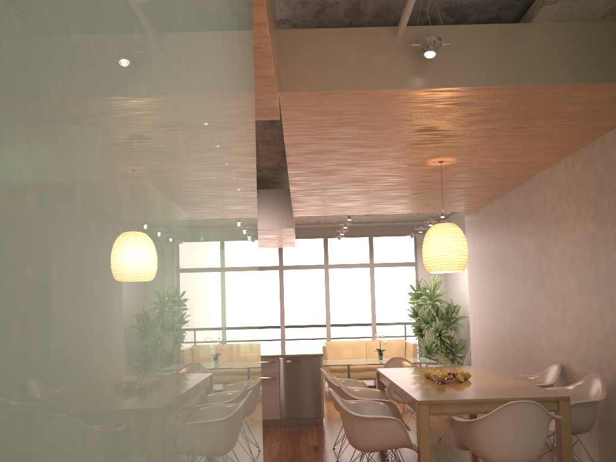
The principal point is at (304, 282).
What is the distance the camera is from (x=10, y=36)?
0.69ft

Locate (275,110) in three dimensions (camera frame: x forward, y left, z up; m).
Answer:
(3.13, 0.17, 1.02)

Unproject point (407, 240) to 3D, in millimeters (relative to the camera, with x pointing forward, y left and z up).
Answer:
(11965, -2331, 952)

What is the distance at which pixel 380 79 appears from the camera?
10.8 feet

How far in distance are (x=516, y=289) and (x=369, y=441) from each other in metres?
3.34

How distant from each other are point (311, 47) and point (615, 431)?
374cm

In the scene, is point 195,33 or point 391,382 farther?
point 391,382

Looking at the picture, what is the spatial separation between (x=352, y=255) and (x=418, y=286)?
5.30 ft

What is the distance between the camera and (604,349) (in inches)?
173

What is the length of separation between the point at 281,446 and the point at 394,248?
280 inches

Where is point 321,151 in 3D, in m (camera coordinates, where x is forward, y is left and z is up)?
(4.53, -0.15, 1.12)

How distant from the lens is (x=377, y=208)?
7126 mm

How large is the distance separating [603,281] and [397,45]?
261 centimetres

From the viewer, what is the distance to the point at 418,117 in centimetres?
380

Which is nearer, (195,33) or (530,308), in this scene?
(195,33)

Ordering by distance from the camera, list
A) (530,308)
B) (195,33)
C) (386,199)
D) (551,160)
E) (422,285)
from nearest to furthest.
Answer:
1. (195,33)
2. (551,160)
3. (530,308)
4. (386,199)
5. (422,285)

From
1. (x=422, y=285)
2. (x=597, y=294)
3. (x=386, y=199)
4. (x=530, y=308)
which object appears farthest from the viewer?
(x=422, y=285)

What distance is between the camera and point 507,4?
3.47 metres

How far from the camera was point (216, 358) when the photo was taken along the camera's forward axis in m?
0.68

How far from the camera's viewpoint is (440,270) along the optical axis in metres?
4.75

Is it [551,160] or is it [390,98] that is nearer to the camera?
[390,98]

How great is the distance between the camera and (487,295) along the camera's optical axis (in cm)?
713

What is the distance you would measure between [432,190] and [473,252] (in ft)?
6.25
